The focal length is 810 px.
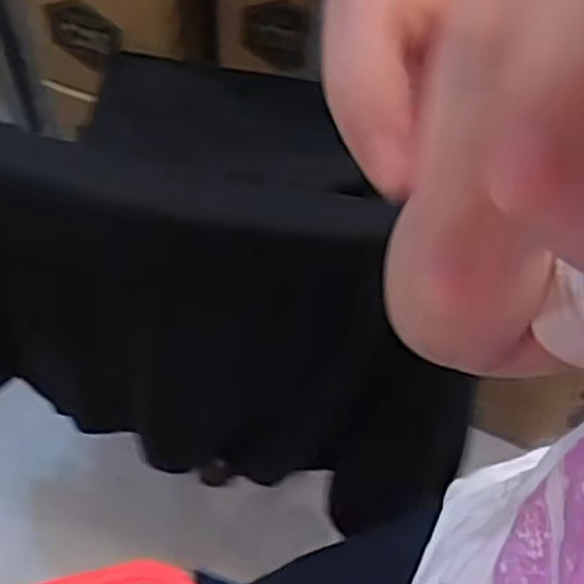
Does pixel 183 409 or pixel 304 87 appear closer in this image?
pixel 183 409

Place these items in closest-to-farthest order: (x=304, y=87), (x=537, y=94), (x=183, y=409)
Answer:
(x=537, y=94), (x=183, y=409), (x=304, y=87)

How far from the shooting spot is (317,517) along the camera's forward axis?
1423mm

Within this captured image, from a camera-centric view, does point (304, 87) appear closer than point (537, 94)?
No

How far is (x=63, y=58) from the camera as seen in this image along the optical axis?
4.526ft

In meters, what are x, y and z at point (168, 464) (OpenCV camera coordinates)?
(-0.155, 0.216, 0.993)

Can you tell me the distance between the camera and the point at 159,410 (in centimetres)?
95.7

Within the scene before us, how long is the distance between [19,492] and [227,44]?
875mm

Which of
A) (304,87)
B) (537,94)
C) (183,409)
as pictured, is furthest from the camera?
(304,87)

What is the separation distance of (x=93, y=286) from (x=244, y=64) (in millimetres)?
668

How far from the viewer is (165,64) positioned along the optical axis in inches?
50.95

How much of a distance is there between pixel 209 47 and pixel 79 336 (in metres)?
0.644

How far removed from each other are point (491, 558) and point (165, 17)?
108.0 cm

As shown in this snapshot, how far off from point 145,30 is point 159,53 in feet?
0.152

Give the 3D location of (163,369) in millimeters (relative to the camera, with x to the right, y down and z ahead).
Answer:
(-151, 91, 935)

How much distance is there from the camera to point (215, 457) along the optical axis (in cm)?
99.3

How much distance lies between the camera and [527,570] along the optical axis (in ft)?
1.240

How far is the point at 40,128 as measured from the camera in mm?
1596

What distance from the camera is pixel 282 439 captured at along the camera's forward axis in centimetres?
98.6

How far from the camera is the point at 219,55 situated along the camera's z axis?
53.98 inches

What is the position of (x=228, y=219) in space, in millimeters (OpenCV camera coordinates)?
(-47, -53, 591)

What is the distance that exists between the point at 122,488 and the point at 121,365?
57.6cm
